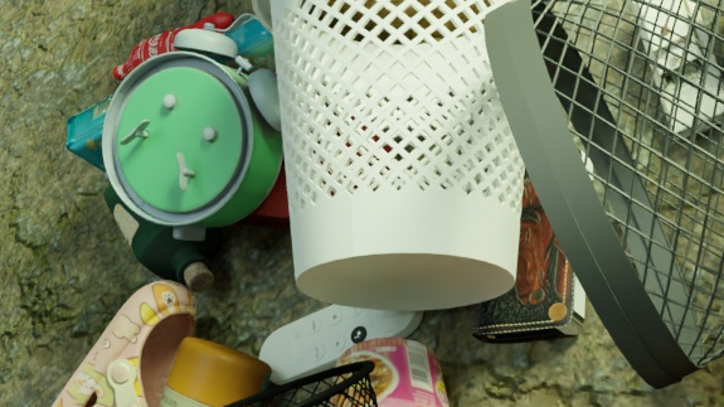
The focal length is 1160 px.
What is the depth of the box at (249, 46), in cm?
92.8
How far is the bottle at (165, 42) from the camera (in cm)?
101.8
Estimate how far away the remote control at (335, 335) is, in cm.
81.6
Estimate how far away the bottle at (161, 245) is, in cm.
92.2
